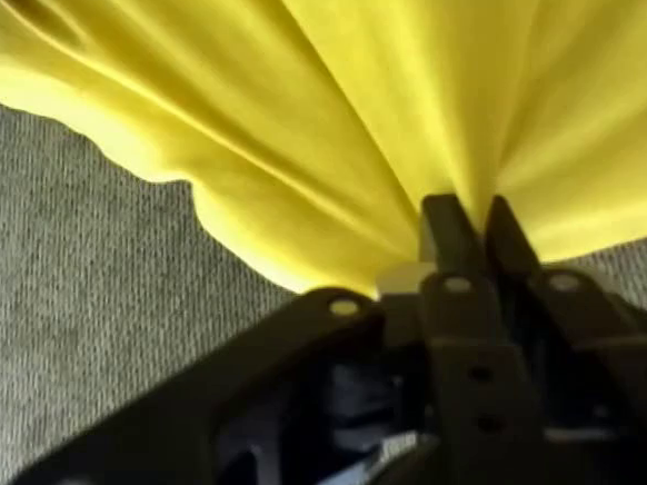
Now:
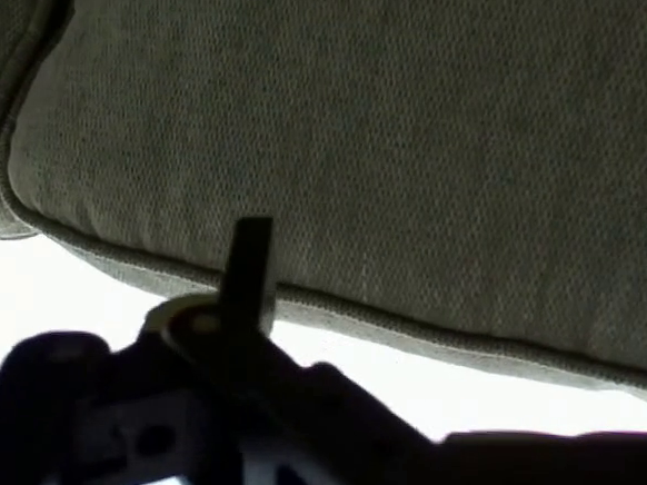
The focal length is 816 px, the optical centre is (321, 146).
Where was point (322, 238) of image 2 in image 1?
out of view
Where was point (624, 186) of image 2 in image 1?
out of view
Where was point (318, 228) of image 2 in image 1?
out of view
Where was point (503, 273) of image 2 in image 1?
out of view
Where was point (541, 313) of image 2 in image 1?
out of view
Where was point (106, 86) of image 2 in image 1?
out of view
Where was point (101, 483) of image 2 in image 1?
on the gripper
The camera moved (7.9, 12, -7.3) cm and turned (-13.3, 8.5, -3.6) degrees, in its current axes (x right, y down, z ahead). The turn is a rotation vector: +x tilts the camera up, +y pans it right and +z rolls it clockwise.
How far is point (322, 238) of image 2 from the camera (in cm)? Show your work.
Same point in image 1: out of view, so can't triangulate
Depth by eye ≈ 36.4 cm
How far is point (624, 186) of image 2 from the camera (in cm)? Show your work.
Same point in image 1: out of view, so can't triangulate
Depth by eye ≈ 32.7 cm
